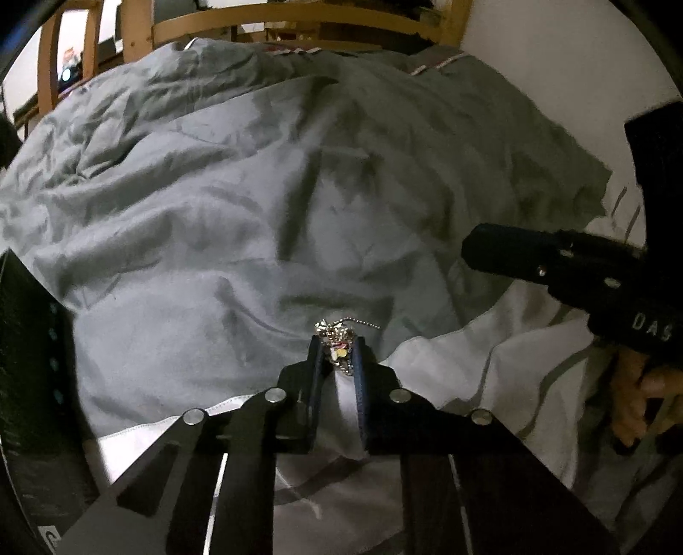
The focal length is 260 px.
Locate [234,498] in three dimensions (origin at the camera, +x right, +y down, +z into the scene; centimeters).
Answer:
(-2.2, 4.7, 3.9)

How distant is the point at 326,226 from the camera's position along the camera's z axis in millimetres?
146

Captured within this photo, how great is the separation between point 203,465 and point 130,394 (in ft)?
0.25

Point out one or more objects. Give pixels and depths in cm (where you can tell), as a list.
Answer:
- grey duvet [214,213]: 11.8 cm
- bunched silver chain necklace [337,337]

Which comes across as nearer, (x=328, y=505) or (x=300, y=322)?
(x=328, y=505)

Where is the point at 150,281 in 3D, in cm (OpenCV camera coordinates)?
(-10.3, -0.1, 11.8)

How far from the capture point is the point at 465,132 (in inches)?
9.97

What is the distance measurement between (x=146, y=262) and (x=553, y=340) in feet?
0.75

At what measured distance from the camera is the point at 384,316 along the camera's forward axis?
0.14m

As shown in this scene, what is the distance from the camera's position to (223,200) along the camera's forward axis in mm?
121

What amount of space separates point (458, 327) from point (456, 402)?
0.04 m

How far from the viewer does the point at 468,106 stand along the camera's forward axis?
31.8 centimetres

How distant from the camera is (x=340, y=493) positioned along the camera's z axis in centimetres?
8.5

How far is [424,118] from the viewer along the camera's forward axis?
9.86 inches

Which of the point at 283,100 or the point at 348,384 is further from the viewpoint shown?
the point at 283,100

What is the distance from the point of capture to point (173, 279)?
0.392 ft

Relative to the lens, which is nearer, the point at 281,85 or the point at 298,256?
the point at 298,256

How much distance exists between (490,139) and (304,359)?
334mm
